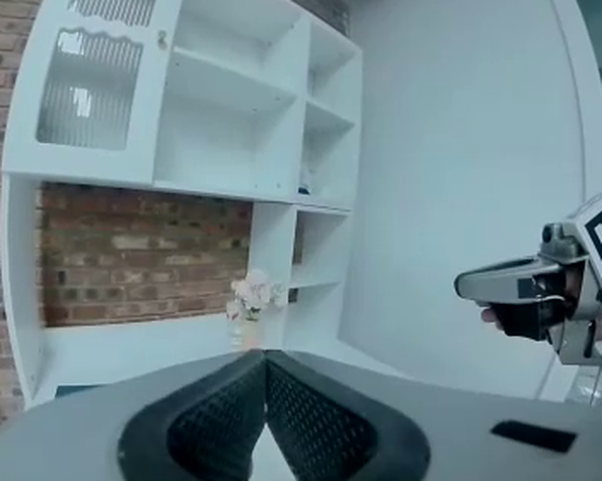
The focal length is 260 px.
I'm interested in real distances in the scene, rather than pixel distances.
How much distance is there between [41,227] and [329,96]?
1.148 meters

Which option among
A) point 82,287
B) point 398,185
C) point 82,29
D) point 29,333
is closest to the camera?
point 82,29

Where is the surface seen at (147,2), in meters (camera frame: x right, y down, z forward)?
(-0.318, -0.530, 0.371)

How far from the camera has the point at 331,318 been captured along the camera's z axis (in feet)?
3.282

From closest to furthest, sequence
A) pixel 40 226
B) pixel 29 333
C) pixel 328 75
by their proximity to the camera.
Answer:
pixel 29 333 → pixel 40 226 → pixel 328 75

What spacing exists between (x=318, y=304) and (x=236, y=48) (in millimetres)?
1038

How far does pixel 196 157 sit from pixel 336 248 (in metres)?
0.600

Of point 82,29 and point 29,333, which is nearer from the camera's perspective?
point 82,29

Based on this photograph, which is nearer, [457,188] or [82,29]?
[82,29]

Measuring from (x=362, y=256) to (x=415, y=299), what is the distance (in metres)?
0.331

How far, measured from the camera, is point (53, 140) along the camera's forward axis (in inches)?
12.71

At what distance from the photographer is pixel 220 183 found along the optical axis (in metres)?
0.826

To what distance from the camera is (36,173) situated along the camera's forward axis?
12.07 inches

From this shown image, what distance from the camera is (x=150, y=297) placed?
2.593 feet

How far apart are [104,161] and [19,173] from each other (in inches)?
6.52

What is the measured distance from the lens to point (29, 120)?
279 millimetres

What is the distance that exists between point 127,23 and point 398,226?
123.0 centimetres

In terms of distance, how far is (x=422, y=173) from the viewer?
3.656ft

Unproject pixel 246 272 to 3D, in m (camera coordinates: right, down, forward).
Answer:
(-0.223, 0.132, 1.042)

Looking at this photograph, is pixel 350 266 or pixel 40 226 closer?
pixel 40 226

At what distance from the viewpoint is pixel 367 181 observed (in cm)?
129.9

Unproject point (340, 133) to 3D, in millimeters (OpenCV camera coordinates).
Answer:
(159, -408, 954)

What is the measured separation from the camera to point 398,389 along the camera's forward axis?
8.1 cm
